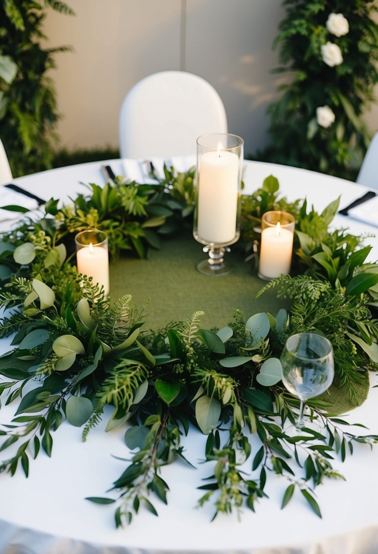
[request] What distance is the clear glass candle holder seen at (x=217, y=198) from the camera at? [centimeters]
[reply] 241.1 cm
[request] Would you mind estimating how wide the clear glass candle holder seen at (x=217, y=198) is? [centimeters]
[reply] 11.6 cm
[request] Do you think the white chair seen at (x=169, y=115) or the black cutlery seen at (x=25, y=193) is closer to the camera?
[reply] The black cutlery
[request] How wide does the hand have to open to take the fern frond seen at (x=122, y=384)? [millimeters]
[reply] 63 mm
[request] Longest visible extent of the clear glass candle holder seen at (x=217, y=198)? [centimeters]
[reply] 37.8 cm
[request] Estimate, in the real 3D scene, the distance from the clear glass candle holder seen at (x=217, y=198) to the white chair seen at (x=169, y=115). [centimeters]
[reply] 109.9 cm
